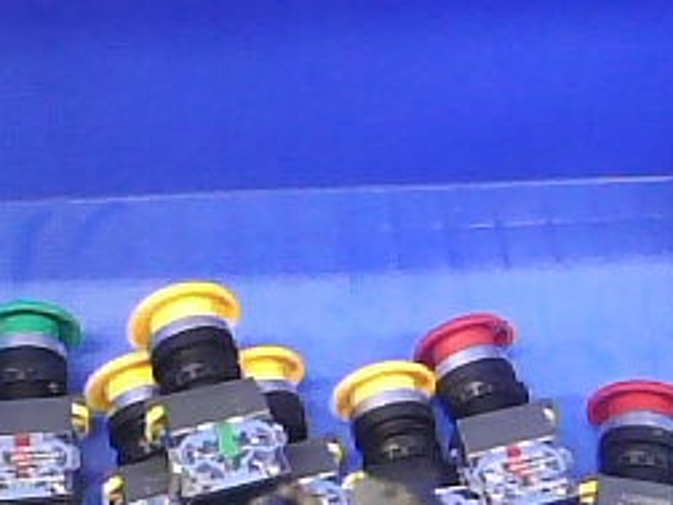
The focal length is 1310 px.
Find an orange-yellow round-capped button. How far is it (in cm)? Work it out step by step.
Location: (177, 300)
Opposite edges: (130, 324), (233, 295)
Apparent span = √((233 − 130)² + (324 − 295)²) = 107 px
Real span ≈ 3.6 cm
Depth = focal length × real span / apparent span = 1310 × 3.6 / 107 = 44.1 cm
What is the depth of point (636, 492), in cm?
42.8
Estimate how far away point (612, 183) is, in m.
0.55
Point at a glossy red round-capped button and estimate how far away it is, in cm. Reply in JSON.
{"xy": [636, 394], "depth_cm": 45.2}
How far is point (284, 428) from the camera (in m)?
0.45
